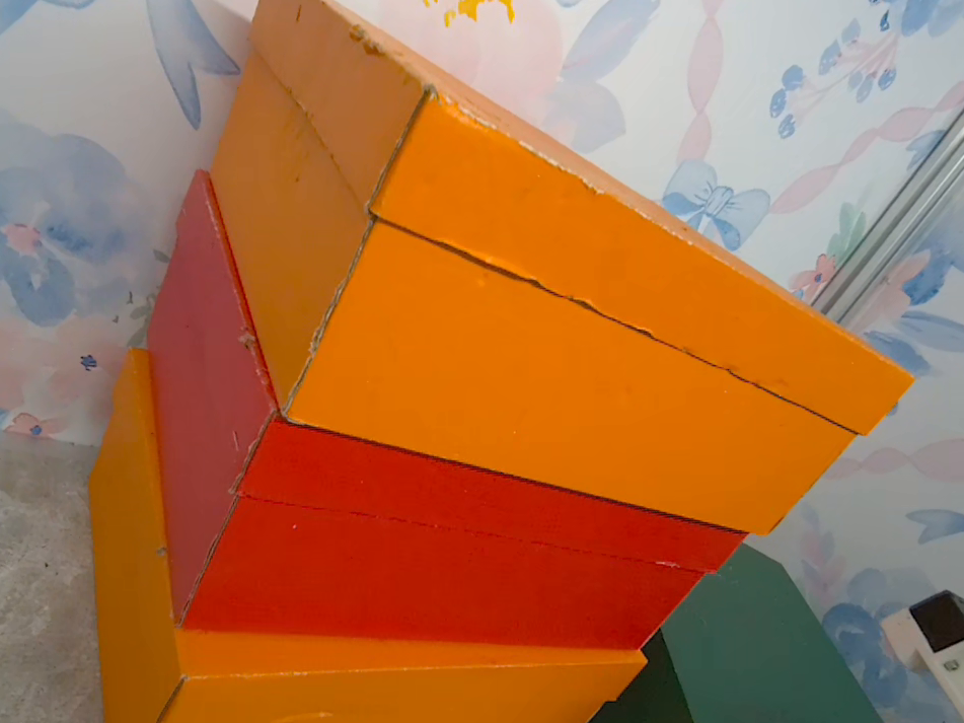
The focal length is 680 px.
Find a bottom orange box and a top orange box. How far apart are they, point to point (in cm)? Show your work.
Bottom orange box: pixel (245, 720), depth ≈ 32.4 cm
Top orange box: pixel (496, 318), depth ≈ 25.3 cm
Difference across the image ≈ 20.2 cm
Depth difference = 32.4 - 25.3 = 7.1 cm
Total distance = √(difference across the image² + depth difference²) = √(20.2² + 7.1²) = 21.4 cm
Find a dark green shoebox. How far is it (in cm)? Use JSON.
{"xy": [746, 691], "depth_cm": 50.2}
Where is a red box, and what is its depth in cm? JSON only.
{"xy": [326, 534], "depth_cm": 29.9}
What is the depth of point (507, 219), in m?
0.228
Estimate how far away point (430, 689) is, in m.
0.378
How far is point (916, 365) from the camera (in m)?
0.745
